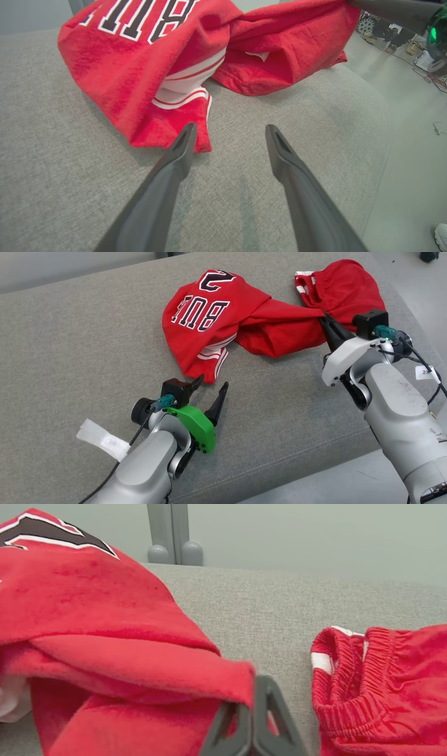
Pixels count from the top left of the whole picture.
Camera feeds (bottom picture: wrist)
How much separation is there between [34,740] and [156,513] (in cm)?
51.8

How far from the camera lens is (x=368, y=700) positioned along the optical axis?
0.604 ft

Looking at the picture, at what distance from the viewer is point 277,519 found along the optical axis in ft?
2.158

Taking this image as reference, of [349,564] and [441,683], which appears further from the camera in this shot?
[349,564]

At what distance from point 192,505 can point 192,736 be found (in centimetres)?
59.9

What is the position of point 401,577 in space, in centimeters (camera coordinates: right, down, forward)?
(33.2, -9.8, 70.1)

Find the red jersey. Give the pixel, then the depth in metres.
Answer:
[55,615], 0.177 metres

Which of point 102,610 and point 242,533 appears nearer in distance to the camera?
point 102,610

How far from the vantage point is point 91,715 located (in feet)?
0.448

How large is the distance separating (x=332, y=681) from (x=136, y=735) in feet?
0.466

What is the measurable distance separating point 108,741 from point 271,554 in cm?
61.3

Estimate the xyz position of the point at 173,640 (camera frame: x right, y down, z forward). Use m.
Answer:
(-0.022, 0.005, 0.162)

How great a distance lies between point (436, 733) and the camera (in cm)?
18.6

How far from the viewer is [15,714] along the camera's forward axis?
0.207 metres

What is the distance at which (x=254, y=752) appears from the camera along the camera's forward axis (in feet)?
0.248

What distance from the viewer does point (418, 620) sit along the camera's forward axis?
1.120 feet

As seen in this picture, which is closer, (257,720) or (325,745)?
(257,720)

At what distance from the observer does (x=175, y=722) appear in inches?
4.66
